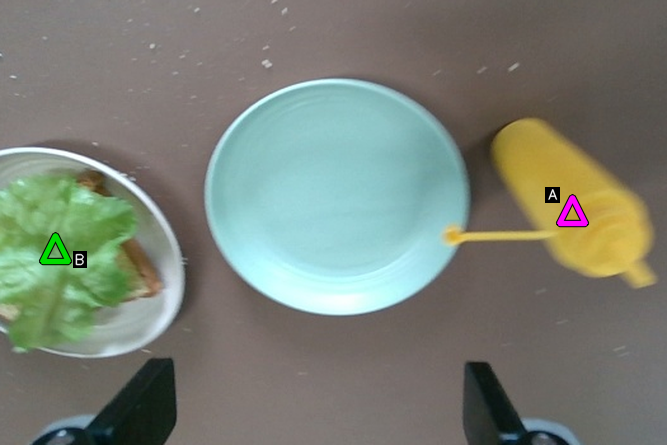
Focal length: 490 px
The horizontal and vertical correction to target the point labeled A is 0.123 m right and 0.040 m up.
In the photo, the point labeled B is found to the left of the gripper.
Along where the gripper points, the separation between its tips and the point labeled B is 0.210 m.
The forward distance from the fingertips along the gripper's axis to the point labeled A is 0.095 m.
